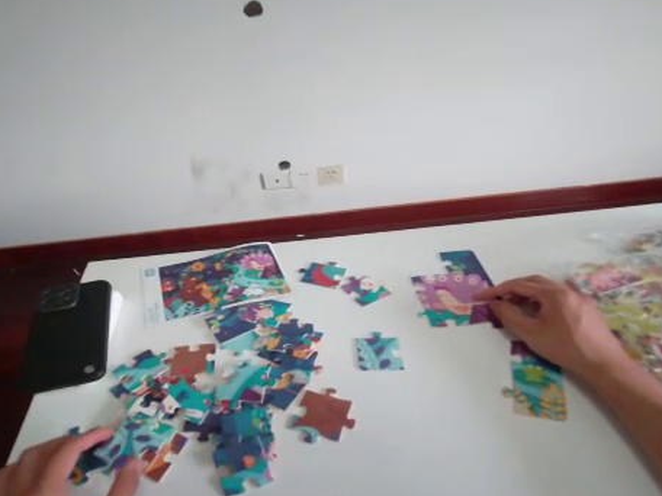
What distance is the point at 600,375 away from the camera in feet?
1.329

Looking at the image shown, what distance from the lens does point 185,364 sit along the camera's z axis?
464 mm

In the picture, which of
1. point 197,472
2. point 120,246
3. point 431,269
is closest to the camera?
point 197,472

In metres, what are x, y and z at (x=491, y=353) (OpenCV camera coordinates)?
(0.158, 0.140, 0.468)

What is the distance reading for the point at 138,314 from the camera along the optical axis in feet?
1.732

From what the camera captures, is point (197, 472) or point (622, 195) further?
point (622, 195)

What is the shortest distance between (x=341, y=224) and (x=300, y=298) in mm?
1135

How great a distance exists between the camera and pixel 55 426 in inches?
16.27

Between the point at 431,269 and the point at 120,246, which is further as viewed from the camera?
the point at 120,246

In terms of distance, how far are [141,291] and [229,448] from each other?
0.905 ft

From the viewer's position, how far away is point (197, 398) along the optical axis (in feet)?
1.416

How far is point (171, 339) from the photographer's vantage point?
1.618 ft

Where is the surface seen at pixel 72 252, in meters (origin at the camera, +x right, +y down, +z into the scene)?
(-0.993, 0.021, 1.636)

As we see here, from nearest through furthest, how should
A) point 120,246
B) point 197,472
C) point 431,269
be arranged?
point 197,472
point 431,269
point 120,246

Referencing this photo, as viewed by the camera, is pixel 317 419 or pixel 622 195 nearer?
pixel 317 419

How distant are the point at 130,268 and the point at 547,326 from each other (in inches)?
19.96

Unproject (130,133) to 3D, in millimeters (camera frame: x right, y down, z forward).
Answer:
(-628, -470, 1341)

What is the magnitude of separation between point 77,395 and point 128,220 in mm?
1226

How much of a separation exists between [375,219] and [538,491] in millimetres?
1347

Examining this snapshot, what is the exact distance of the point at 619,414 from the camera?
1.294 ft

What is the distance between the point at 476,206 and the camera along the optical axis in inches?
63.32

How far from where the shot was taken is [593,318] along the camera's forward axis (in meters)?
0.442

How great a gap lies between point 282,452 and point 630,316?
377mm
